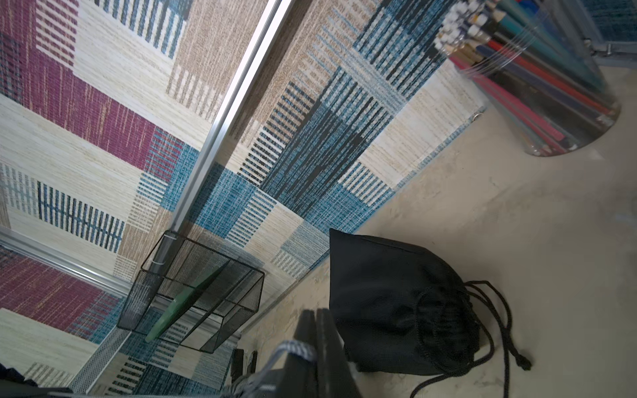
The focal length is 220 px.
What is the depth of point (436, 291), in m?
0.23
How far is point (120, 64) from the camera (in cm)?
43.0
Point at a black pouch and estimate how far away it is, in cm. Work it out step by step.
Location: (410, 325)
Edge pixels: (394, 372), (447, 264)
Size in pixels = sqrt((447 - 394)**2 + (372 - 264)**2) = 120 px
Actual size ~ 13.8 cm
Distance = focal length * actual size / size in pixels = 220 * 13.8 / 120 = 25.3 cm
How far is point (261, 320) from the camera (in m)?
0.77
